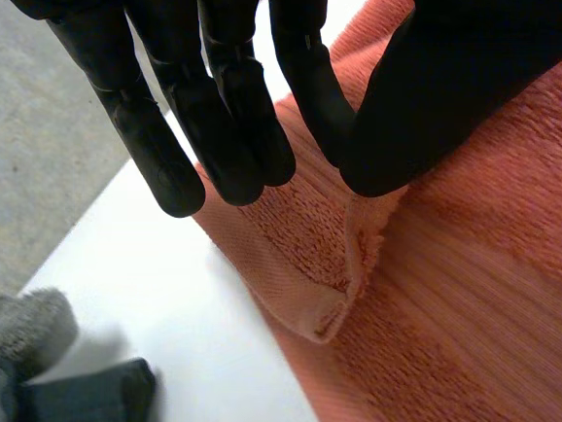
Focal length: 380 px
[INFO] the grey cloth seen at (11, 334) depth estimate (centimetres): 16
[INFO] lens-to-dark cloth seen at (89, 401) distance (centimetres): 14
[INFO] the spot at (37, 75) distance from lens (centimetres): 49
[INFO] the spot at (149, 286) camera distance (centimetres): 26
[INFO] the spot at (169, 346) range from camera (centimetres): 20
[INFO] the spot at (56, 105) depth (centimetres): 50
[INFO] the spot at (32, 371) z-depth (centimetres): 16
[INFO] lens-to-spot at (20, 115) distance (centimetres): 48
